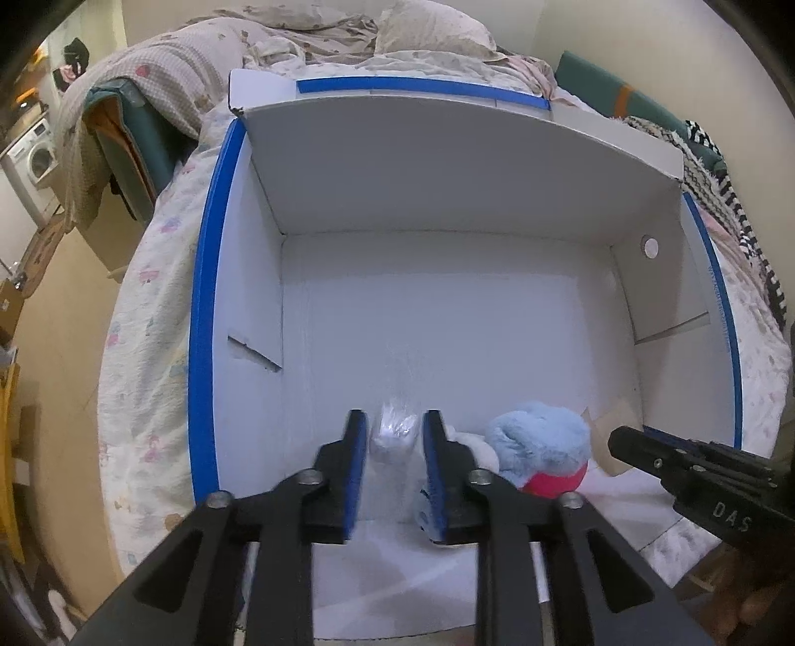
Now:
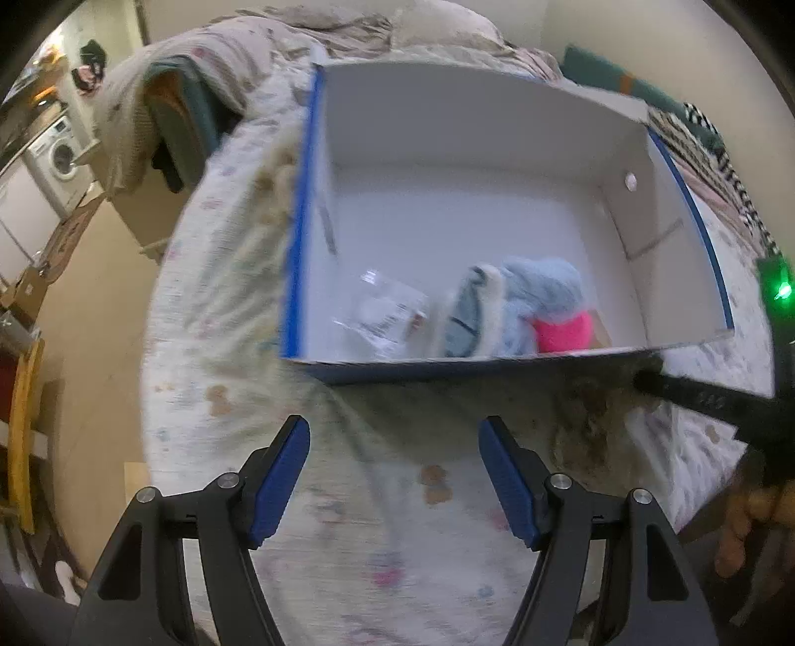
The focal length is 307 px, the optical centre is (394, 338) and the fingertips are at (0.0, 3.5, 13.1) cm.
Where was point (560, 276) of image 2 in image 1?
[563, 444]
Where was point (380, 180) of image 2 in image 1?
[340, 253]
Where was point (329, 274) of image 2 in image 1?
[266, 400]
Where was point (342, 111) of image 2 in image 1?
[278, 167]
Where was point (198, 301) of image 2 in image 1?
[140, 411]
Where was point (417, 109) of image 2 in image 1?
[386, 159]
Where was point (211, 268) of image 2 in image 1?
[148, 368]
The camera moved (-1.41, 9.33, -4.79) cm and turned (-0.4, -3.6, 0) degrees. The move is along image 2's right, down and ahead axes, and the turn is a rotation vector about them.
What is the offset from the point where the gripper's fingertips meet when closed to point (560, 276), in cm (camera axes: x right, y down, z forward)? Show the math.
Same point in image 1: (563, 444)
Lens distortion: too large to triangulate
Estimated depth ≈ 17.6 cm
Right of the camera ≈ 10.8 cm
Down from the camera ≈ -4.0 cm
From the fingertips = (right, down, depth) - fingertips = (10.8, -4.0, 17.6) - (0.0, 3.5, 13.1) = (10.8, -7.5, 4.5) cm
Between the fingers? no
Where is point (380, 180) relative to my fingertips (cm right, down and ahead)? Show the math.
Same point in image 1: (340, 253)
Lens distortion: too large to triangulate
Estimated depth ≈ 27.5 cm
Right of the camera ≈ -1.4 cm
Down from the camera ≈ -15.7 cm
From the fingertips = (right, down, depth) - fingertips = (-1.4, -15.7, 27.5) - (0.0, 3.5, 13.1) = (-1.4, -19.2, 14.4) cm
Between the fingers? no
